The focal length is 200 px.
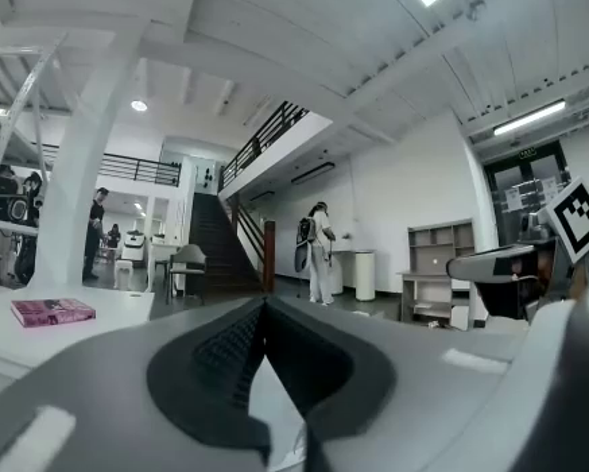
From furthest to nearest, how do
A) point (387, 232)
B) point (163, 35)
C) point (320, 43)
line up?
point (387, 232) → point (320, 43) → point (163, 35)

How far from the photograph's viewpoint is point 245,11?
1.009 metres

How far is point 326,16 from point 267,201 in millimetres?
4806

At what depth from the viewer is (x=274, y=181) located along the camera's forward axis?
494.1 cm

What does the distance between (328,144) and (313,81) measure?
1.598 m

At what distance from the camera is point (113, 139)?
4.278 metres

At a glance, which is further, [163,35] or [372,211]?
[372,211]

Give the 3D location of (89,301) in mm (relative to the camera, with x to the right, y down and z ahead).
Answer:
(-828, 319, 598)

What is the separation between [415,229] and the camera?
279.5 centimetres

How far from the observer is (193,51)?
1.149 m

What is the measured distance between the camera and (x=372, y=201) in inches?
137.92

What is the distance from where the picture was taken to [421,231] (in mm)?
2765

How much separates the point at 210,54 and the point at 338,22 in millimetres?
1190

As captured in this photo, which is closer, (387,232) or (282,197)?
(387,232)

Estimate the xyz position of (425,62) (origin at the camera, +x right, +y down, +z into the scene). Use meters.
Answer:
(1.381, -1.623, 1.425)

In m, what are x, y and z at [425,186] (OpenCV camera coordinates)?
(1.957, -0.660, 2.753)

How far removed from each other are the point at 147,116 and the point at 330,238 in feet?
21.597

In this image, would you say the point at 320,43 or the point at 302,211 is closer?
the point at 320,43

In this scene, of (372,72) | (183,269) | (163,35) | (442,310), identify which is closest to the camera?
(163,35)

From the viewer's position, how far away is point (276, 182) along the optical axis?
500.8cm

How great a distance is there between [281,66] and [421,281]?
3139 millimetres

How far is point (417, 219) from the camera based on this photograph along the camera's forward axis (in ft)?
9.523

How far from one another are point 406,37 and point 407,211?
2.345 m
